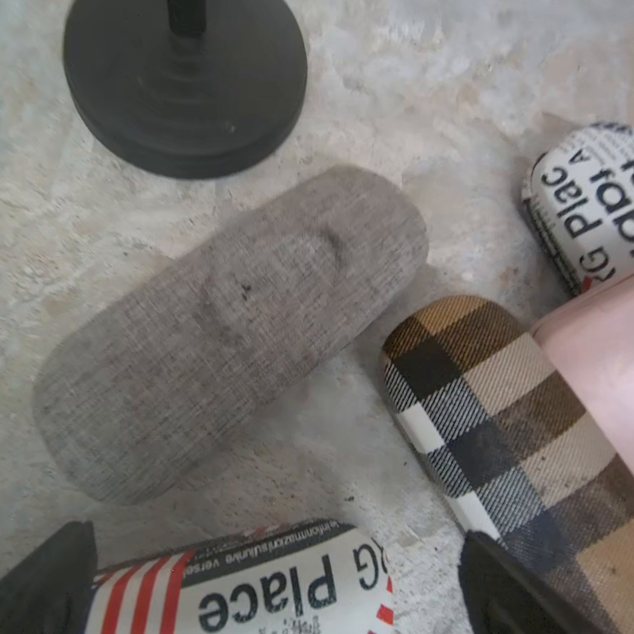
Prompt: If the plaid case at pixel 536,481 were pushed directly away from the centre of the photo, which way would it move in the image, left or right?
Response: right

Prompt: If I add a logo on one half, which half makes it overlap the part of the plaid case at pixel 536,481, left or right?
Response: right

